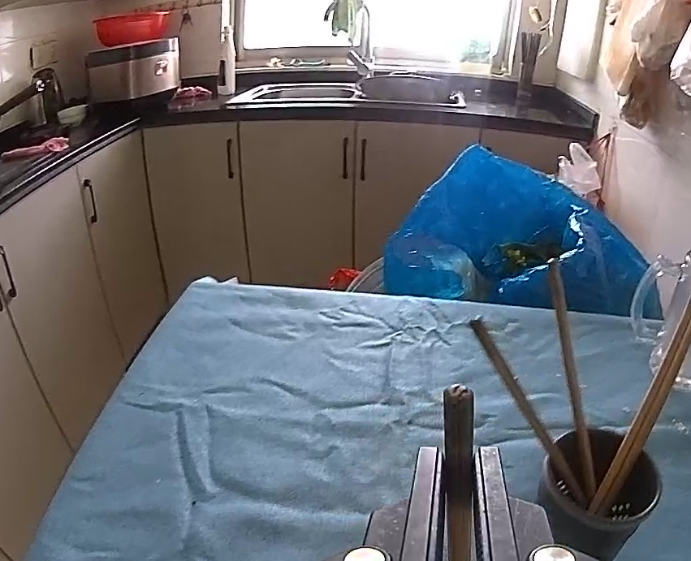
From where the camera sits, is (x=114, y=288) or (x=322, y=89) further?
(x=322, y=89)

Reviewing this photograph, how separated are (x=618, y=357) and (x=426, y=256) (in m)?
0.368

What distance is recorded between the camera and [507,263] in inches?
34.14

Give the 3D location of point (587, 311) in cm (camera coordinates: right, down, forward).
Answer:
(34.8, 4.1, 65.9)

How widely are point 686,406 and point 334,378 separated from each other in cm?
38.8

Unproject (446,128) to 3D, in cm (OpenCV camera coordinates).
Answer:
(28.2, -45.5, 141.4)

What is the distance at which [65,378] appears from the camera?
1214mm

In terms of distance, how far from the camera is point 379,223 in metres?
1.583

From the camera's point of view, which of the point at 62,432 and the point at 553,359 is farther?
the point at 62,432

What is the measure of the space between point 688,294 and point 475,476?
467 mm

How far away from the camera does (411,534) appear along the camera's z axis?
8.3 centimetres

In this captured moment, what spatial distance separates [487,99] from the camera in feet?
5.256

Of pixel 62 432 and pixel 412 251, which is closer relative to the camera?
pixel 412 251

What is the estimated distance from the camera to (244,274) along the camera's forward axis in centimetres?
175.7

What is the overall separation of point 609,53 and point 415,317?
3.014 ft

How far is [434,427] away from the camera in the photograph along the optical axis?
1.445 feet

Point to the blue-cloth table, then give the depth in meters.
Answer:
(237,406), 0.470 meters

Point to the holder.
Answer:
(599,505)

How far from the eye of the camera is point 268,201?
1604 mm
